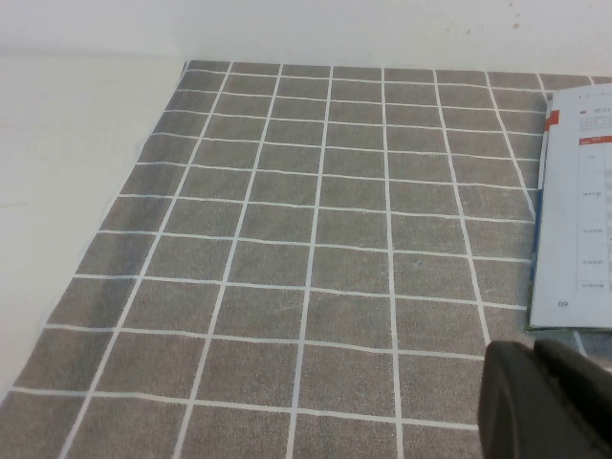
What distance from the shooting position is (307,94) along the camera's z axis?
0.55m

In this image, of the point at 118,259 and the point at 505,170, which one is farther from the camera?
the point at 505,170

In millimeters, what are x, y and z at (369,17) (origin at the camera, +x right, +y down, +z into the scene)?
(65, -214, 565)

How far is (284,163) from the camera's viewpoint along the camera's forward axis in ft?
1.51

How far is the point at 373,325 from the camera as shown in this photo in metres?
0.34

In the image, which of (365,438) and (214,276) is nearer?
(365,438)

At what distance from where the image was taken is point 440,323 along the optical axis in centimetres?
34.0

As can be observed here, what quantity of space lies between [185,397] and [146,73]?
0.38m

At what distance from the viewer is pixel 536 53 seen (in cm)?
57.9

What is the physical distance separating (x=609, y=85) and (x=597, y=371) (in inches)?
19.76

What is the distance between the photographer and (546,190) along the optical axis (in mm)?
435

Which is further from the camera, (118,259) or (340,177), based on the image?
(340,177)

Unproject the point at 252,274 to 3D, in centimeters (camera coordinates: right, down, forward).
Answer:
(-3.1, 2.4, 36.6)

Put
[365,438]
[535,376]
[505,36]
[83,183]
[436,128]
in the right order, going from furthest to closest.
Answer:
[505,36]
[436,128]
[83,183]
[365,438]
[535,376]

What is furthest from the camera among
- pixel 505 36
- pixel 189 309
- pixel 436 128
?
pixel 505 36

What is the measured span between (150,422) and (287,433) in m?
0.07

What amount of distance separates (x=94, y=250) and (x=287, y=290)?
13.2cm

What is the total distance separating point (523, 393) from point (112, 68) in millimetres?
575

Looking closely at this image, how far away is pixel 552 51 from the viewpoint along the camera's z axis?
1.892 feet

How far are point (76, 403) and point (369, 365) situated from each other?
0.15 metres

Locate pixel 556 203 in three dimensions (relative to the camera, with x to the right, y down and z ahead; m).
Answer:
(0.182, -0.024, 0.418)

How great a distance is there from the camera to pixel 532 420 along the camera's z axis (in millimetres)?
81

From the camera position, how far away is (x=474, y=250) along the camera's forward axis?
0.39 metres
